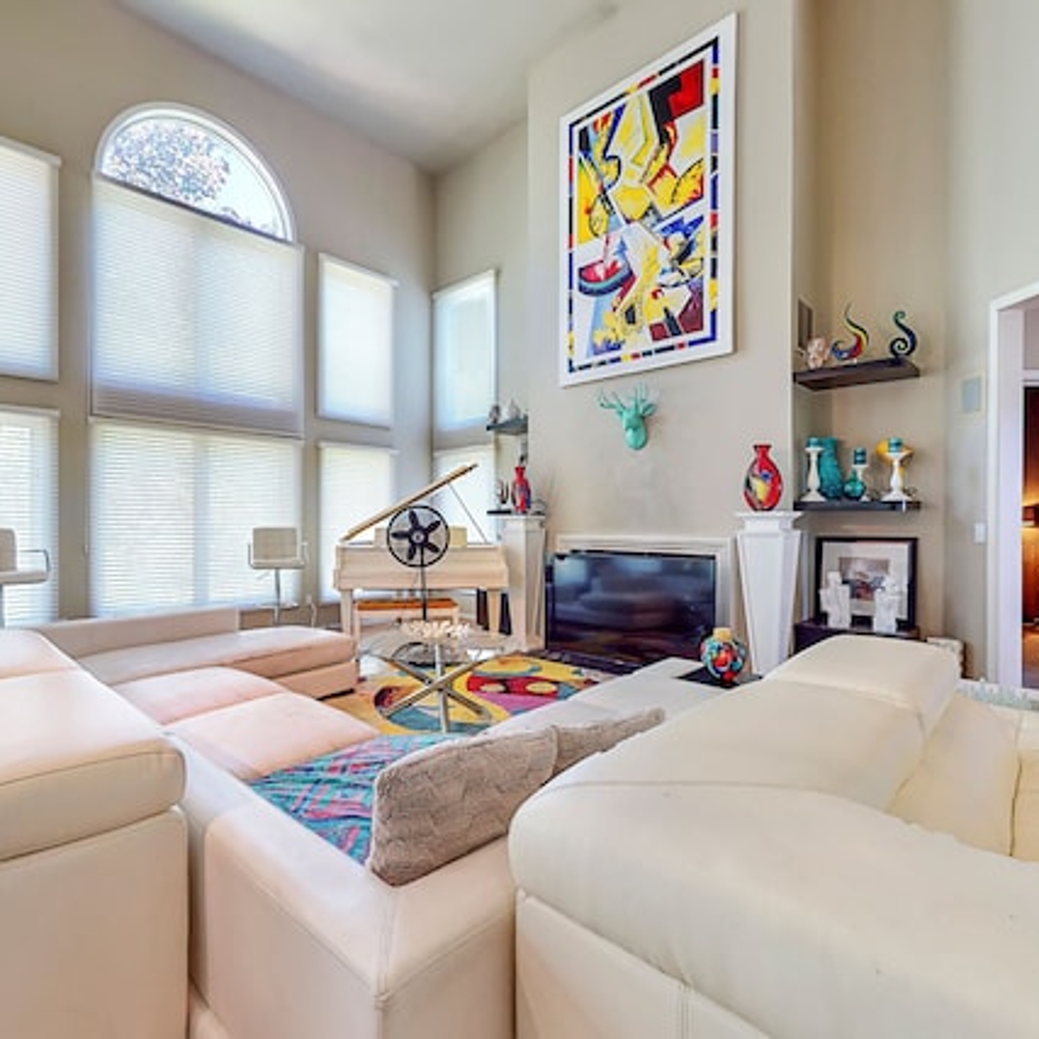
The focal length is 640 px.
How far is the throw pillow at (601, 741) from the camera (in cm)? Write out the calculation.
Edges: (554, 767), (664, 712)
Real size ≈ 24.2 cm
Apparent size = √((664 - 554)² + (767 - 712)²) = 123 px
Depth = focal length · real size / apparent size = 640 · 24.2 / 123 = 125.9 cm
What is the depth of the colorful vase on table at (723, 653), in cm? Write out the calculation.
Edges: (724, 627), (724, 686)
Real size ≈ 26.3 cm
Apparent size = 686 - 627 = 59 px
Depth = focal length · real size / apparent size = 640 · 26.3 / 59 = 285.3 cm
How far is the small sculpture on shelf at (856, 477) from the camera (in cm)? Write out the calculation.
Edges: (856, 446), (855, 501)
Real size ≈ 33.5 cm
Apparent size = √((856 - 855)² + (501 - 446)²) = 55 px
Depth = focal length · real size / apparent size = 640 · 33.5 / 55 = 389.8 cm
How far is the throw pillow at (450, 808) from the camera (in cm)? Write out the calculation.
Edges: (369, 839), (557, 745)
Real size ≈ 33.1 cm
Apparent size = √((557 - 369)² + (839 - 745)²) = 210 px
Depth = focal length · real size / apparent size = 640 · 33.1 / 210 = 100.9 cm
